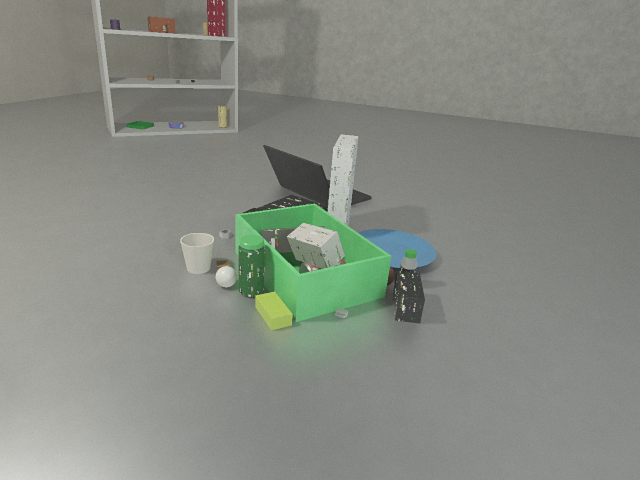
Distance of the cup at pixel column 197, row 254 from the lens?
1155mm
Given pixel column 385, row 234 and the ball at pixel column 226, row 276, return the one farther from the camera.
Pixel column 385, row 234
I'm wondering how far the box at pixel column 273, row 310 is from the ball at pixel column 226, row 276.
177mm
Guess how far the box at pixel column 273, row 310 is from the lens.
1007mm
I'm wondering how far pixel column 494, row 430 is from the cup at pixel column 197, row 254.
782mm
